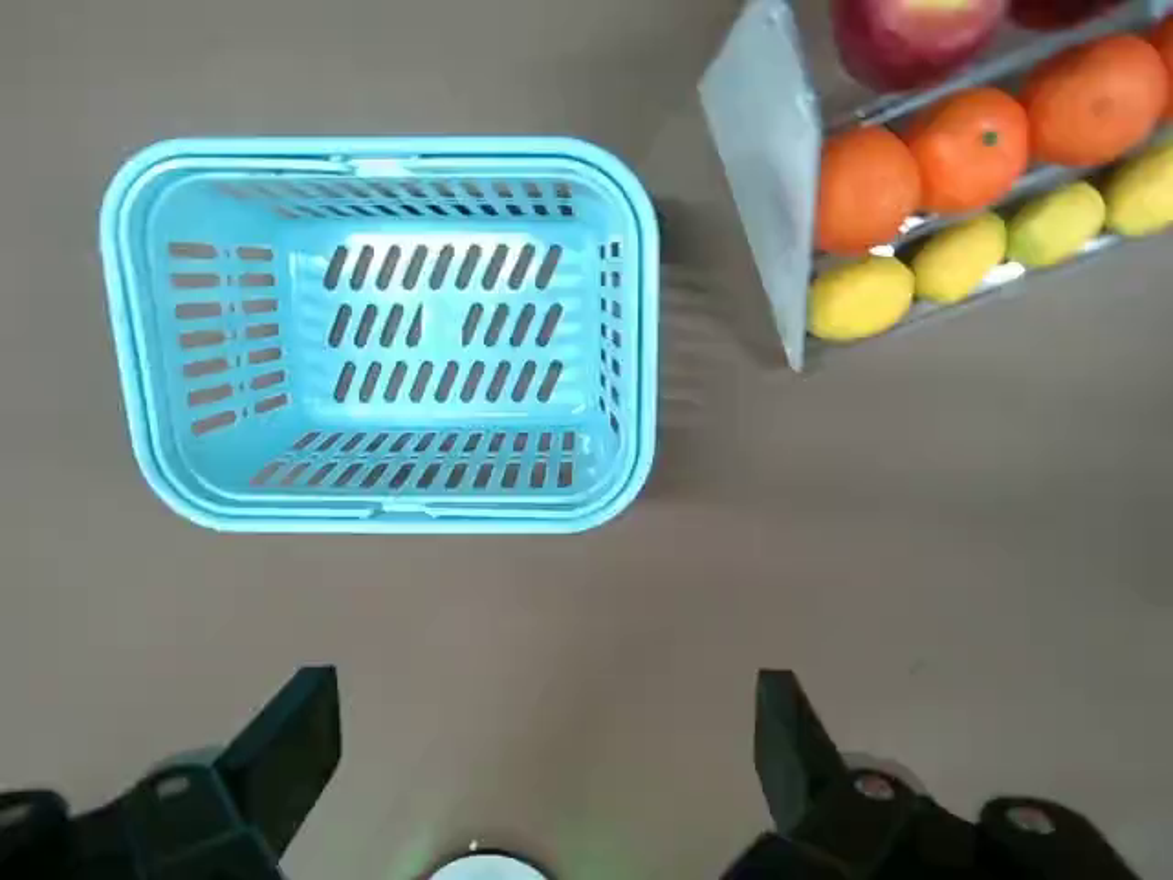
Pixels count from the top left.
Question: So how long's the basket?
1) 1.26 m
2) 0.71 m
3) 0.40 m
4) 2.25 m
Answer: 3)

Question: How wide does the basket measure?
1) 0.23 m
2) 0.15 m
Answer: 1)

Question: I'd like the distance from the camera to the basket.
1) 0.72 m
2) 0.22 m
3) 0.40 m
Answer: 3)

